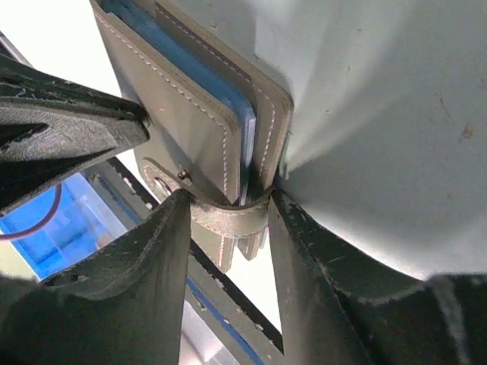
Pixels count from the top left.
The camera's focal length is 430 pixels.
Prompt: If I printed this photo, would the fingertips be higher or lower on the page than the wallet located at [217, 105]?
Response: lower

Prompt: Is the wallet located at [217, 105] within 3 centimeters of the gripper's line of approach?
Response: no

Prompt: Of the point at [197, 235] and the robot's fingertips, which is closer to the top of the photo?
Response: the robot's fingertips

